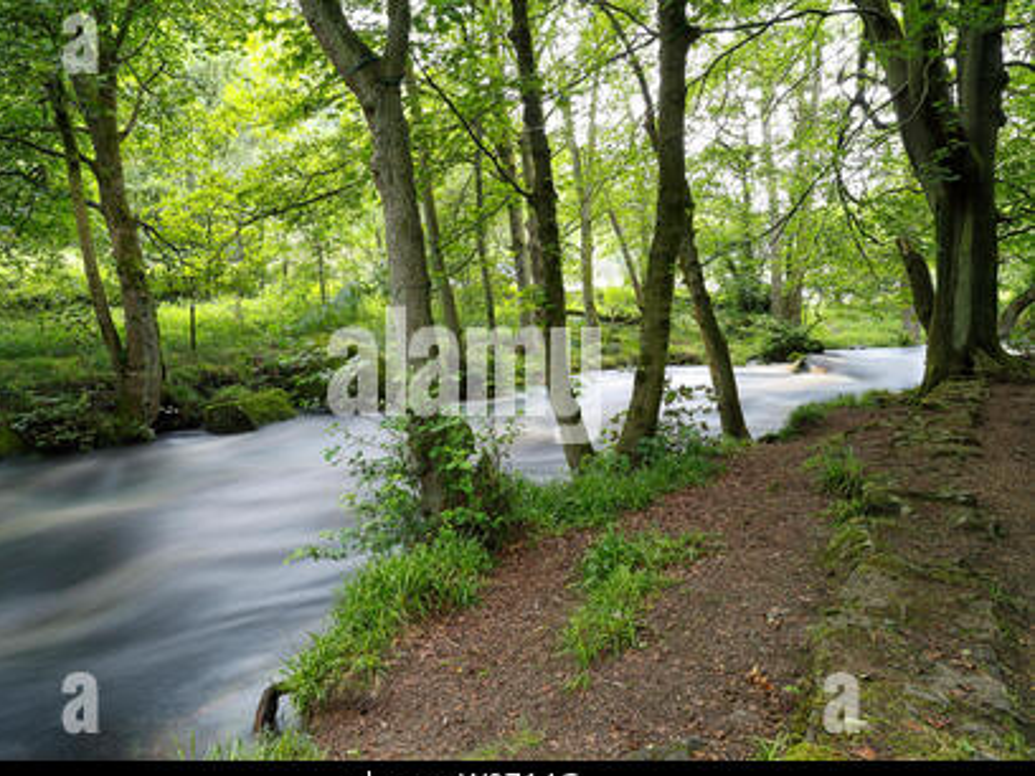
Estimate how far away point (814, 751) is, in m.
2.244
